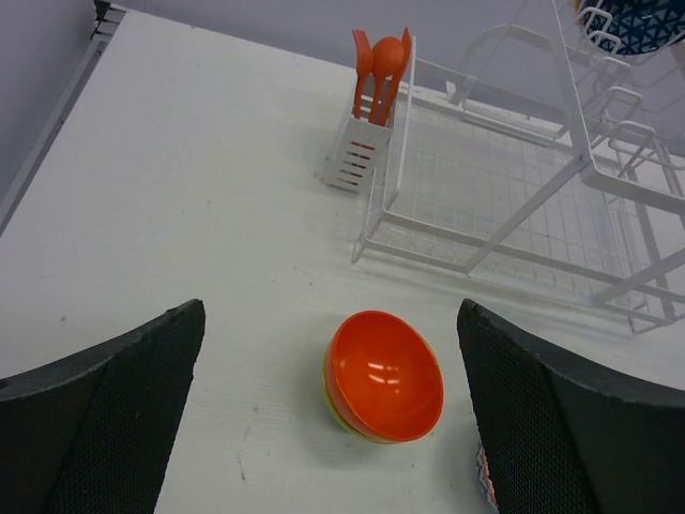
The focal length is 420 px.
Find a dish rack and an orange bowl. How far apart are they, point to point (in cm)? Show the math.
Dish rack: at (527, 213), depth: about 36.6 cm
Orange bowl: at (381, 369), depth: about 38.5 cm
Gap in the image plane: about 19.0 cm
Depth gap = 38.5 - 36.6 = 1.9 cm
Straight-line distance = sqrt(gap in the image plane^2 + depth gap^2) = sqrt(19.0^2 + 1.9^2) = 19.1 cm
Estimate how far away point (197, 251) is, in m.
0.443
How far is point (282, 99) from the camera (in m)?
0.591
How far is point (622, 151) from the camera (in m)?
0.713
